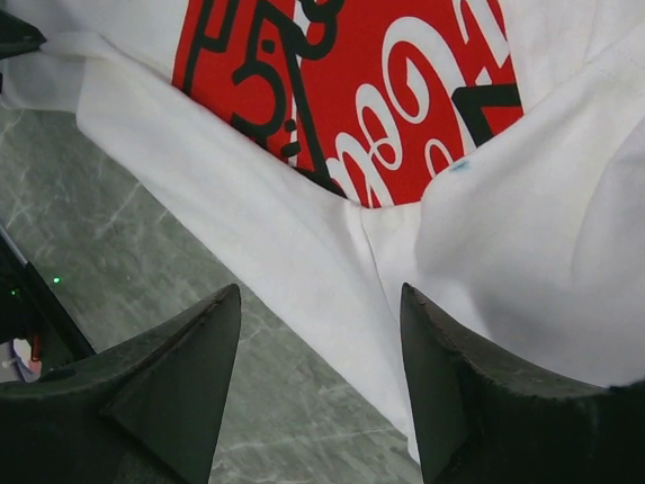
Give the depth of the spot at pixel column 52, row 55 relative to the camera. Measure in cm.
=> 32.0 centimeters
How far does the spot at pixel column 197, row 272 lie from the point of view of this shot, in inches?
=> 12.0 inches
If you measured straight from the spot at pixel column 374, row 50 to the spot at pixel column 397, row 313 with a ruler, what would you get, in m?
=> 0.121 meters
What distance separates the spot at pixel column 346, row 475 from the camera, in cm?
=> 27.2 centimeters
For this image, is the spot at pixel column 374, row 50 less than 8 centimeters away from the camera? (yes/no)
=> no
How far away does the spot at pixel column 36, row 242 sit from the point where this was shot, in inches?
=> 17.4 inches
